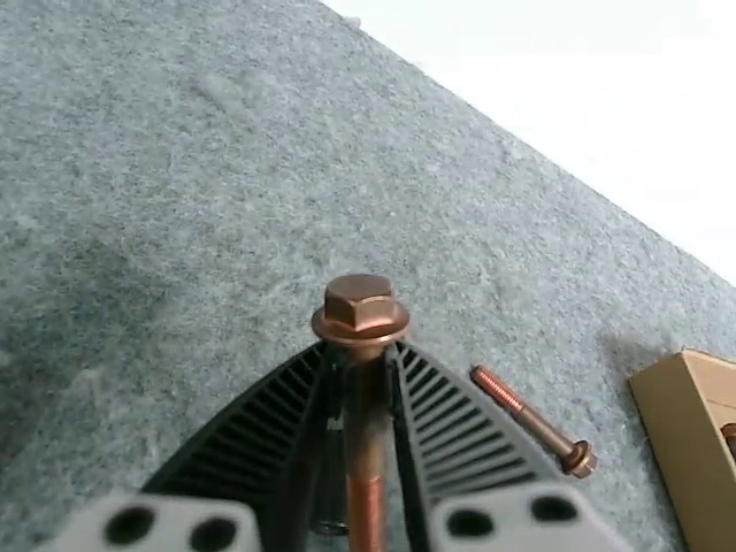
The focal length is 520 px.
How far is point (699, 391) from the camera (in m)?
0.292
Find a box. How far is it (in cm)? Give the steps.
Location: (683, 393)
Edge pixels: (682, 351), (682, 528)
Apparent size = 528 - 351 = 177 px
Physical size ≈ 9.7 cm
Distance from the camera = focal length * physical size / apparent size = 520 * 9.7 / 177 = 28.5 cm
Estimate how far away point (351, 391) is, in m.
0.113
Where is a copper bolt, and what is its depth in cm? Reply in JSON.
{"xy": [579, 460], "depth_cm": 25.3}
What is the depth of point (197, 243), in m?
0.223
